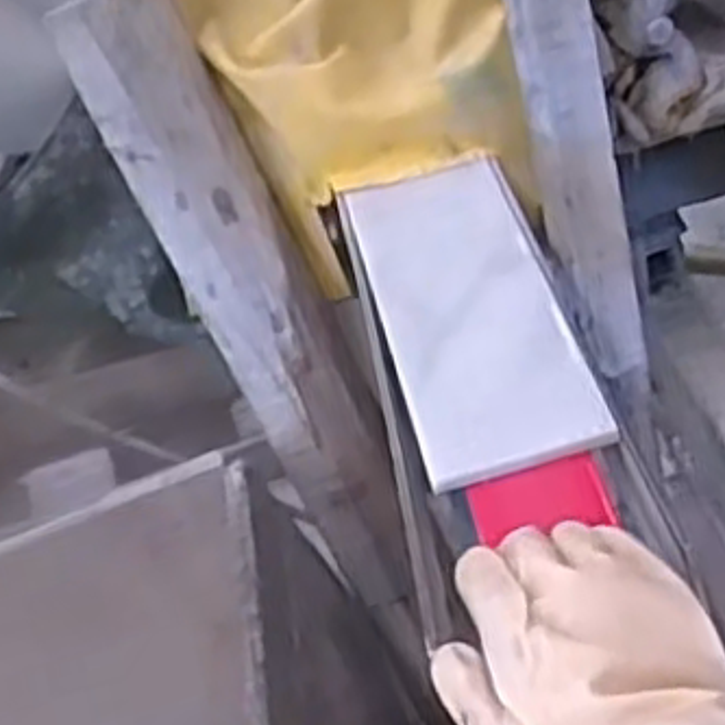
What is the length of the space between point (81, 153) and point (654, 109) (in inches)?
16.73

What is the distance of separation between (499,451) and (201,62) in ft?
1.301

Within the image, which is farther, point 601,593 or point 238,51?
point 238,51

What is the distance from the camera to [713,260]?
158.0cm

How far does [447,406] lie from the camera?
702 mm

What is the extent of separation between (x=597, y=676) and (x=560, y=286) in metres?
0.487

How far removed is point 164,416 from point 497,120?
87.7 centimetres

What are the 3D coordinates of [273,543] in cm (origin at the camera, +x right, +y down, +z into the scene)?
(-6.3, 13.1, 94.5)

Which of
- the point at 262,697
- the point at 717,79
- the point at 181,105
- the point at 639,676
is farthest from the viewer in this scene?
the point at 717,79

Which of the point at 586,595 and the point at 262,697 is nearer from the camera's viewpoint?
the point at 586,595

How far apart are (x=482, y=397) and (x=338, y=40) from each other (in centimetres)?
34.8

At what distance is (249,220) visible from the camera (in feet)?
3.010

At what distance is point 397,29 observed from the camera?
925 mm

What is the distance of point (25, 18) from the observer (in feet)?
2.931

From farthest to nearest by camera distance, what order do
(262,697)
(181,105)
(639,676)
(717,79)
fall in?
(717,79)
(181,105)
(262,697)
(639,676)

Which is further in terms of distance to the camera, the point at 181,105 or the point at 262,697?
the point at 181,105

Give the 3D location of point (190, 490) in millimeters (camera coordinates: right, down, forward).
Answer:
(-121, 92, 941)

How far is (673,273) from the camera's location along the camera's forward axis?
1.176 meters

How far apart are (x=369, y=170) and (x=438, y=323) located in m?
0.187

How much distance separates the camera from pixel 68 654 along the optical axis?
1.023m

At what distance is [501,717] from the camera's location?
0.515 meters

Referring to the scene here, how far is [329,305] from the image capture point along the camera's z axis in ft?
3.180

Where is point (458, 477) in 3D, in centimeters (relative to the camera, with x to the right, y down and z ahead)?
(5.0, 6.0, 66.1)
